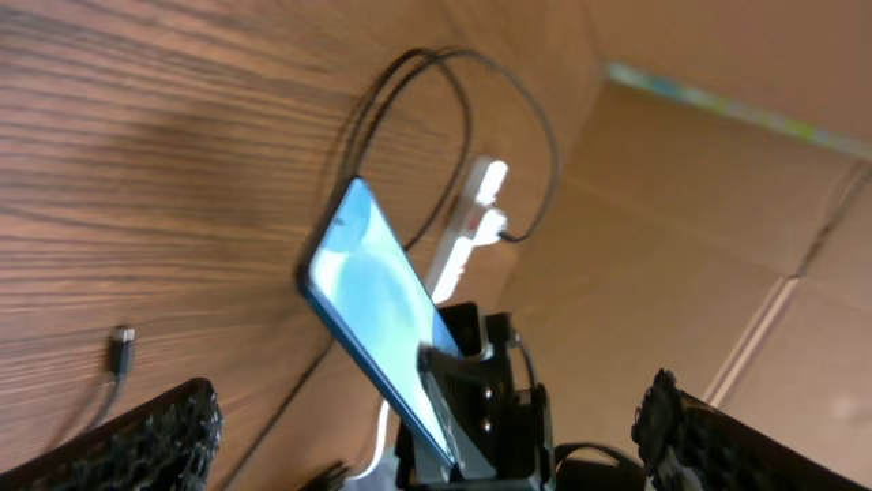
From the fingertips, the distance to the phone at (371, 295) comes to 11.1 centimetres.
